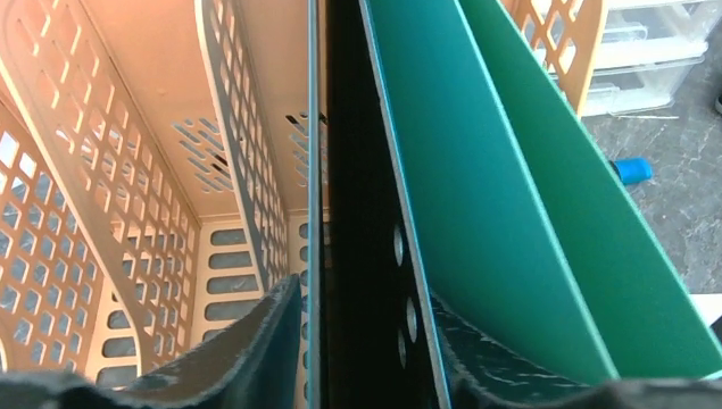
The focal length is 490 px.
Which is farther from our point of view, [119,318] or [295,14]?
[119,318]

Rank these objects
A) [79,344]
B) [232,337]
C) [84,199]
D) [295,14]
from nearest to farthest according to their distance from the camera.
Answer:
[232,337], [84,199], [295,14], [79,344]

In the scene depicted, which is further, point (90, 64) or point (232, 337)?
point (90, 64)

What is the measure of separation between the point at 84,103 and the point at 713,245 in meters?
0.50

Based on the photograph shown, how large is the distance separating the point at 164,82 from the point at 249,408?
280 millimetres

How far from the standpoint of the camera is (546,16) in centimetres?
24.4

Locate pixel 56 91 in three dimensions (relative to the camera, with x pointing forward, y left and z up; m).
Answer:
(0.234, 0.145, 0.054)

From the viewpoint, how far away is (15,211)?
317 millimetres

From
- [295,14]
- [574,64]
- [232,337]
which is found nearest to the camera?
[232,337]

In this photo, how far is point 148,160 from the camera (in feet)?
1.11

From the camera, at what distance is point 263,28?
0.943 ft

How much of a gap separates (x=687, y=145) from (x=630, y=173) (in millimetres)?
93

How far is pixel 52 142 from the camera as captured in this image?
0.23 meters

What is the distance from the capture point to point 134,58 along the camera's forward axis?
11.60 inches

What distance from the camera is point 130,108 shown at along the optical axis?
1.031ft

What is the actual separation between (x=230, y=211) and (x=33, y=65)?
0.769ft

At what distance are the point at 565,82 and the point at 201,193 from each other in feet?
0.96

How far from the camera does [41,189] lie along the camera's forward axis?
354 millimetres

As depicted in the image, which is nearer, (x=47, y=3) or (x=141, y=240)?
(x=47, y=3)

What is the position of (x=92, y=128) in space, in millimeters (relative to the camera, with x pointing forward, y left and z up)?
(267, 146, 41)

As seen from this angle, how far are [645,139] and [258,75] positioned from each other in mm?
410

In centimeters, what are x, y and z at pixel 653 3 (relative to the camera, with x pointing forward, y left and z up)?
(42.3, -24.9, 17.0)

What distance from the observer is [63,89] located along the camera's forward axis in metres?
0.24
